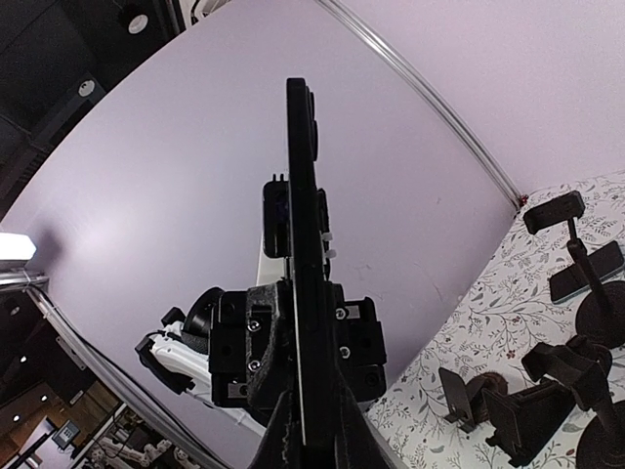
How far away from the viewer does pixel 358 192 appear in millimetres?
747

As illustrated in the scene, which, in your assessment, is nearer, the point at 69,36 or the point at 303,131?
the point at 303,131

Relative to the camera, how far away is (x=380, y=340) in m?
0.198

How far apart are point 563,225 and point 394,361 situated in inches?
19.39

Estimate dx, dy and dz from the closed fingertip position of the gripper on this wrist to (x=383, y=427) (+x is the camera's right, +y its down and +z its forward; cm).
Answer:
(13.3, 32.1, 46.2)

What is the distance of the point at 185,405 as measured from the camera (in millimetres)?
631

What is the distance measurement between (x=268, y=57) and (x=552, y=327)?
81.3 centimetres

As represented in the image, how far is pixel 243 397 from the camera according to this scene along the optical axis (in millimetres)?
169

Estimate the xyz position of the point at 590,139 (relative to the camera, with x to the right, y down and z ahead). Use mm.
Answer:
(576, -194, 507)

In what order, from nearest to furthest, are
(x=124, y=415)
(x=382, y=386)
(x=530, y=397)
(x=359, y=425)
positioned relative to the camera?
(x=359, y=425), (x=382, y=386), (x=530, y=397), (x=124, y=415)

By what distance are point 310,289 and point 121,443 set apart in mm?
1020

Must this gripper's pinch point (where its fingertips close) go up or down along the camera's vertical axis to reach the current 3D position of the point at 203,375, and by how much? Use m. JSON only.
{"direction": "down", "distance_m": 0.113}

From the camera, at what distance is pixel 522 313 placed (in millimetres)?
499

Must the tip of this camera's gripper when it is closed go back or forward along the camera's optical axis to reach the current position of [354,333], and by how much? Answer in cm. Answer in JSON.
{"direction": "forward", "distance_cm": 9.9}

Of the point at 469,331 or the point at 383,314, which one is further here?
the point at 383,314

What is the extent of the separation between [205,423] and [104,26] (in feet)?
7.424

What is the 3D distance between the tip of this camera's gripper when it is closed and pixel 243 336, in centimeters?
10.1

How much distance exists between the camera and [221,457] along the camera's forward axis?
634 mm

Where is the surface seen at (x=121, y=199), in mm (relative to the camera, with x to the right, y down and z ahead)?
(-419, -71, 642)

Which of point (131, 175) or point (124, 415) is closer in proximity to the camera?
point (131, 175)

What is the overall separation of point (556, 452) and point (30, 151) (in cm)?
277.6

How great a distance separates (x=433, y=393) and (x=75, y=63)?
2.493m

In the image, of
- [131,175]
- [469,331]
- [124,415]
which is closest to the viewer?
[469,331]

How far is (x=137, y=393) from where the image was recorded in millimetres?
605

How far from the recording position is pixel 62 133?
1.798 meters

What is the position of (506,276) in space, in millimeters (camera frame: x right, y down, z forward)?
(407, 92, 620)

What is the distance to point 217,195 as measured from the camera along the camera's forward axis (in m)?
0.685
